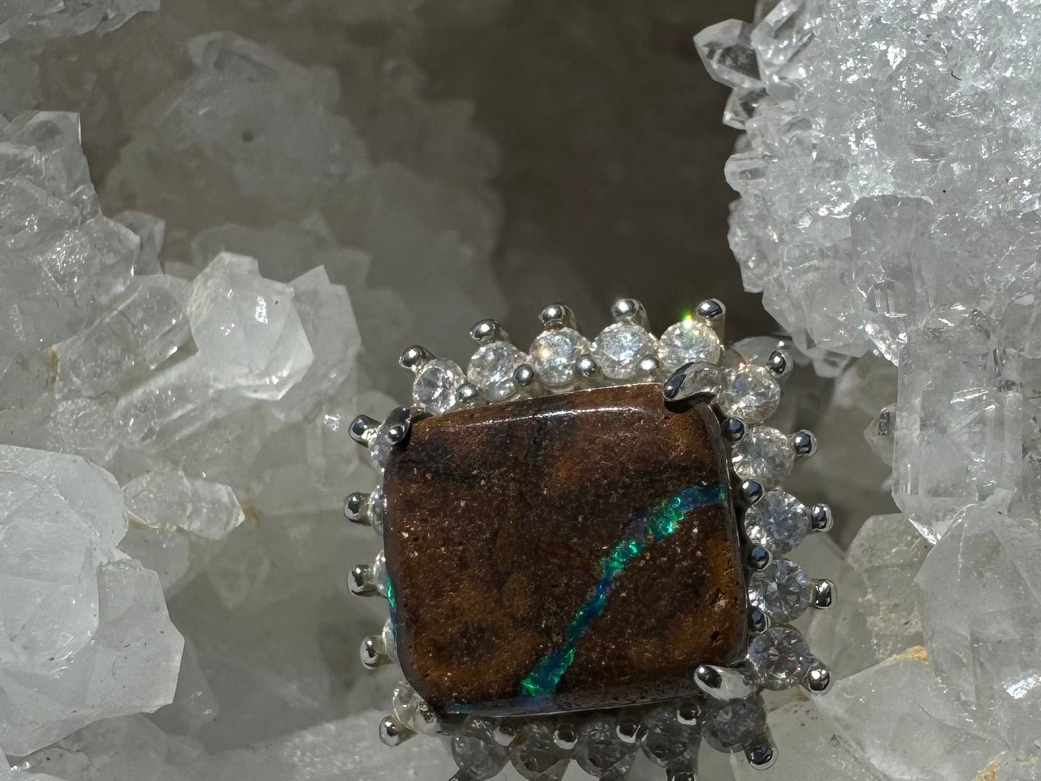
1. the square cabochon gemstone seen at (562, 555) how wide
[cm]
1.2
2. Could you work out the distance between the halo of clear stones seen at (762, 526) and the square cabochon gemstone seen at (562, 555)? [cm]
0.8
3. What is the distance between the camera and the halo of clear stones seen at (762, 526)? [cm]
7.0
